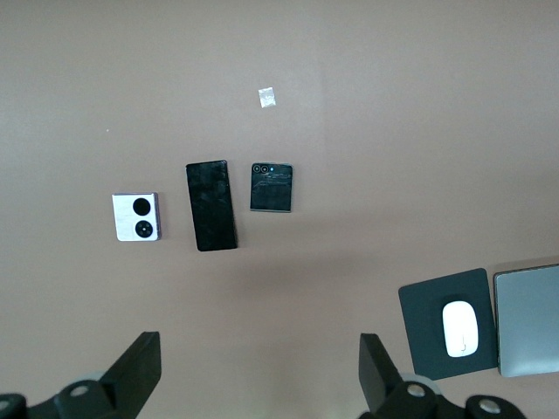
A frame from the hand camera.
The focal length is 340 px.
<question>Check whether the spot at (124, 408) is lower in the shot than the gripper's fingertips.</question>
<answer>yes</answer>
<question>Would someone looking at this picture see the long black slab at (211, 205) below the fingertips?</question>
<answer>no</answer>
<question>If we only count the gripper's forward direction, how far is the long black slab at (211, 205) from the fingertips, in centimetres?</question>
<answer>43.3</answer>
